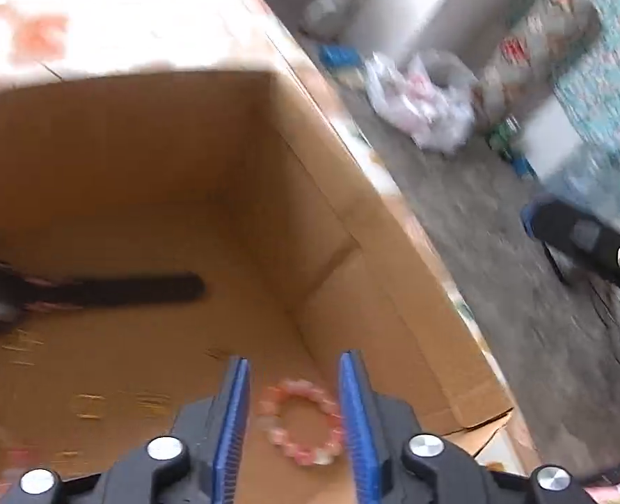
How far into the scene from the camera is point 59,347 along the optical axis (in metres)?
0.196

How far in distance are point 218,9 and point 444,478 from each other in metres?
0.533

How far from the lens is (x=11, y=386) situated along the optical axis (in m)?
0.172

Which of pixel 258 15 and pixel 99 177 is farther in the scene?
pixel 258 15

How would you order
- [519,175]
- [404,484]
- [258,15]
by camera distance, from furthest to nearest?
[519,175]
[258,15]
[404,484]

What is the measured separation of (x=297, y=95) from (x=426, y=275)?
4.56 inches

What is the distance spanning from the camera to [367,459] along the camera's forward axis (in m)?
0.075

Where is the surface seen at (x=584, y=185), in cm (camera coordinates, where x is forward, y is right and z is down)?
(137.0, 103.7, -25.5)

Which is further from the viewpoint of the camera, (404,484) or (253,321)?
(253,321)

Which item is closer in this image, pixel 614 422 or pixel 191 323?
pixel 191 323

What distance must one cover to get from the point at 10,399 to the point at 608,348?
1757 millimetres

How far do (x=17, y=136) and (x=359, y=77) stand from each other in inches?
58.09

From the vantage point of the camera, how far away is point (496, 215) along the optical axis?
1.394 m

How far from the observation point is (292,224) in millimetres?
244

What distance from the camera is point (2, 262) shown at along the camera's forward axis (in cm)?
19.5

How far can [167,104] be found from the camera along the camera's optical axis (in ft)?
0.669

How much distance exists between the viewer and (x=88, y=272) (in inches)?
8.75

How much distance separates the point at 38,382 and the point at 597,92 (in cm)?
185.2

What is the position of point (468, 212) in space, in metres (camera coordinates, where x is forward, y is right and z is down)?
(1.322, 0.513, -0.128)

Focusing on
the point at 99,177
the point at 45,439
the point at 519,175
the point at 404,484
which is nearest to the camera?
the point at 404,484

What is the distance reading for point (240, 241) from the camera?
282 mm

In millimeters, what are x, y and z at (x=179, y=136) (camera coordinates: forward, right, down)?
(226, -72, -65)

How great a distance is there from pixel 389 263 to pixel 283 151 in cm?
8.8
